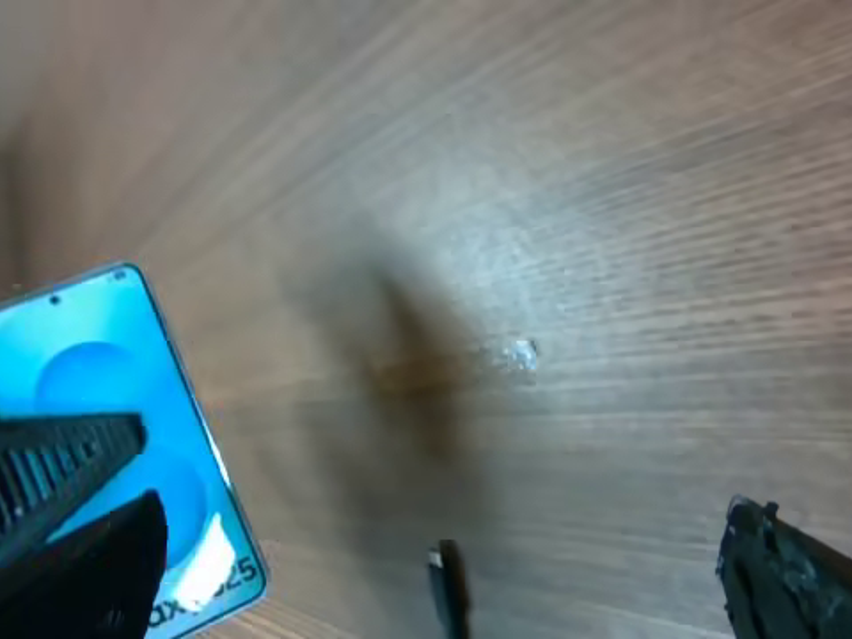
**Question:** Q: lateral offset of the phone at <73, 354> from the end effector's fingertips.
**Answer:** 5.6 inches to the left.

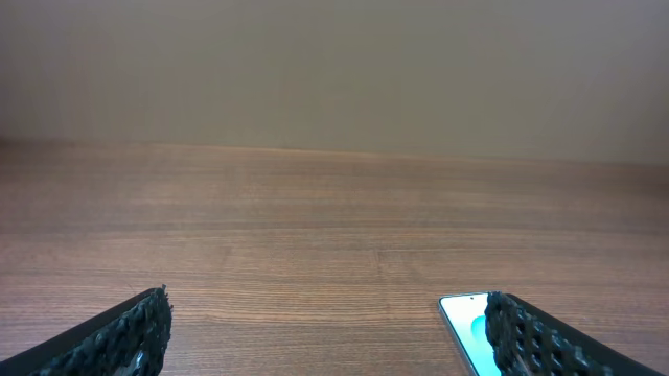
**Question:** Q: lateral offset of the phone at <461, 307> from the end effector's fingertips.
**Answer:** 4.6 inches to the right.

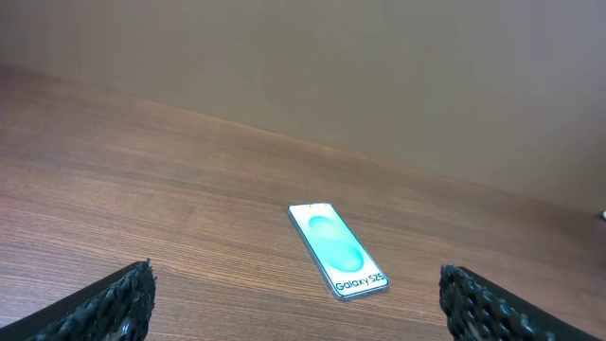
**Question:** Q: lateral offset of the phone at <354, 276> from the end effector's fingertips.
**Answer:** 2.2 inches to the right.

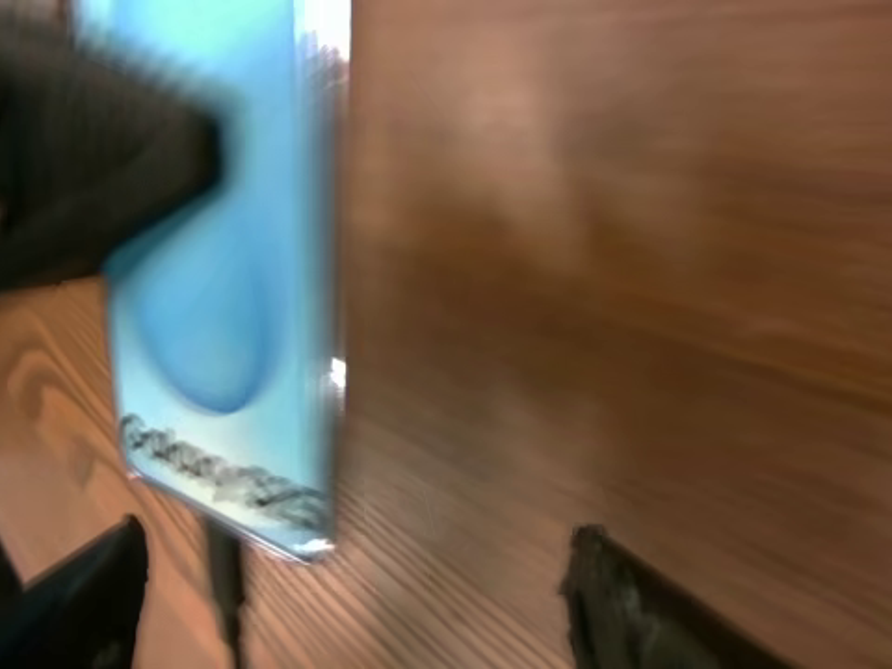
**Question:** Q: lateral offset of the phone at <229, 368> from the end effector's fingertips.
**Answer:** 1.0 inches to the left.

